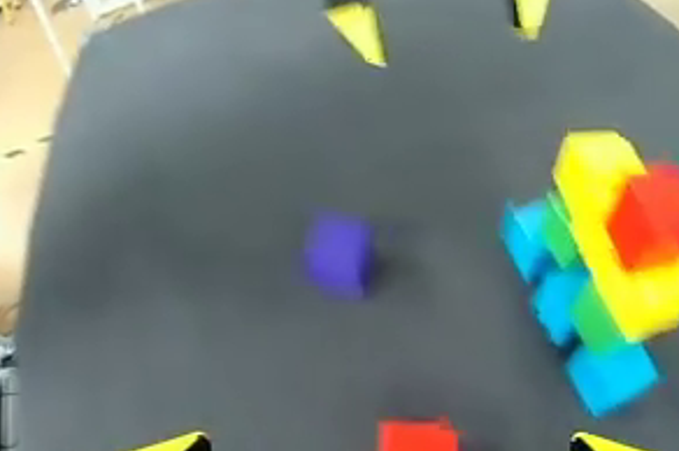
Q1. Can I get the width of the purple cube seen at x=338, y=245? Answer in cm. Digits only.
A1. 3

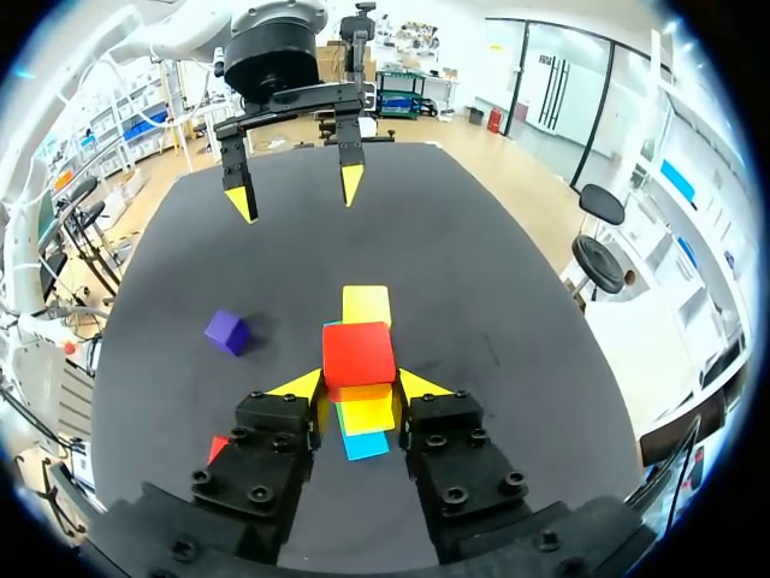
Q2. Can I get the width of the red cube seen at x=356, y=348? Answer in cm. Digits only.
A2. 3

